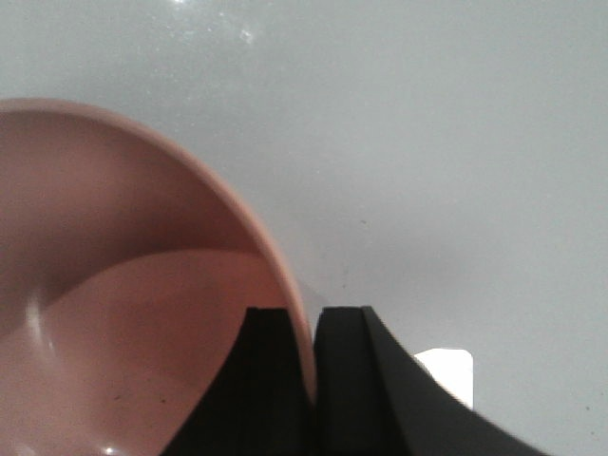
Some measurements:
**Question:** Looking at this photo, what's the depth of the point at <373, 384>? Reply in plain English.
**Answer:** Looking through the camera, the point at <373, 384> is about 8.5 cm away.

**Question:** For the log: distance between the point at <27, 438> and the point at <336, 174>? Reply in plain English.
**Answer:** Taking depth into account, the point at <27, 438> and the point at <336, 174> are 14.2 cm apart.

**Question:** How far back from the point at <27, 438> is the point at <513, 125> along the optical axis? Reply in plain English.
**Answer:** The point at <513, 125> is more remote from the camera than the point at <27, 438> by 3.4 cm.

